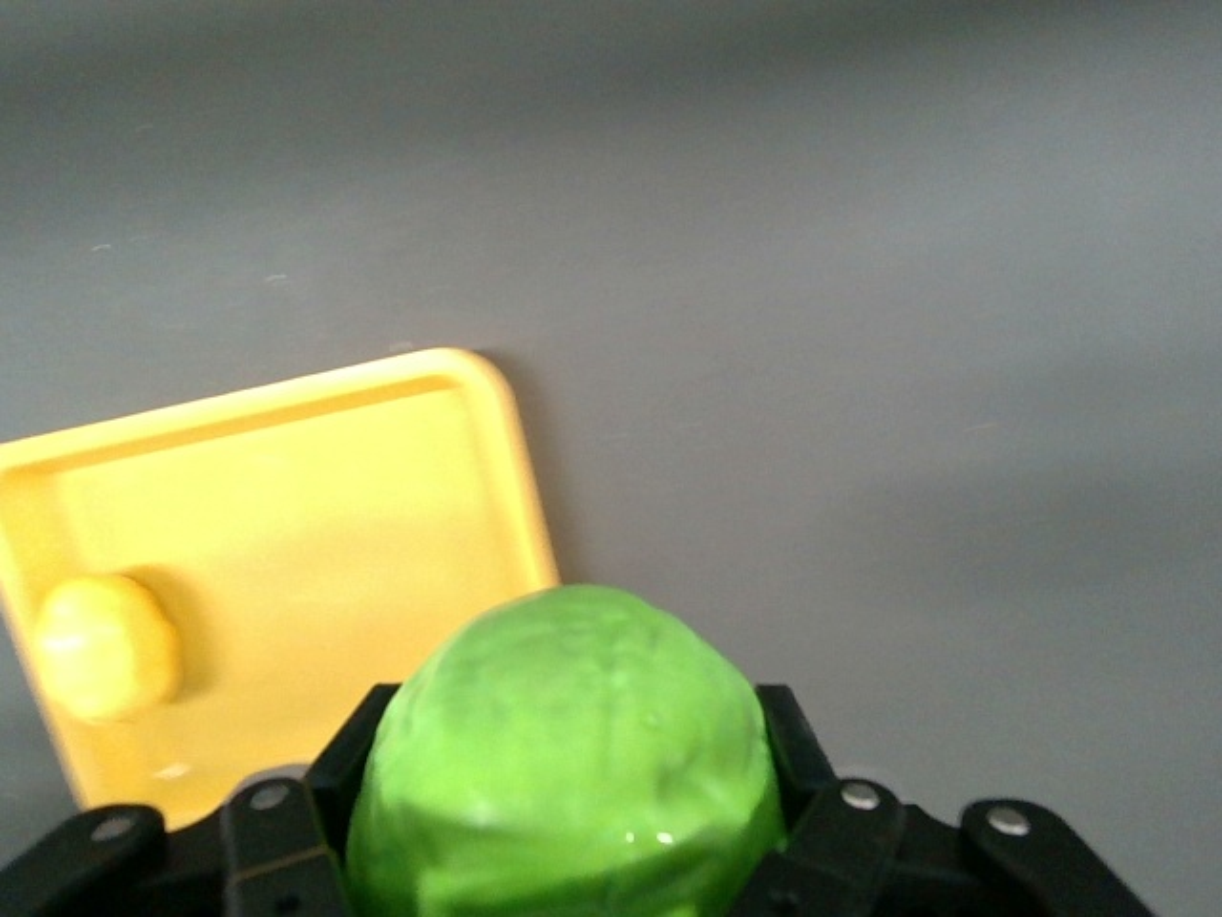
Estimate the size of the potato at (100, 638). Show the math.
Physical size ~ 8.5 cm
Edges: (83, 578), (123, 718)
Size in pixels = sqrt((123 - 83)**2 + (718 - 578)**2) = 146 px
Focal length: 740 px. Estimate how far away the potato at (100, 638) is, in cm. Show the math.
Distance = focal length * physical size / size in pixels = 740 * 8.5 / 146 = 43.1 cm
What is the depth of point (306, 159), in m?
0.409
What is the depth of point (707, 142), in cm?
39.5
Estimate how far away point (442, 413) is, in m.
0.431
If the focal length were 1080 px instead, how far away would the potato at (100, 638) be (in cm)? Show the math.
Distance = focal length * physical size / size in pixels = 1080 * 8.5 / 146 = 62.9 cm
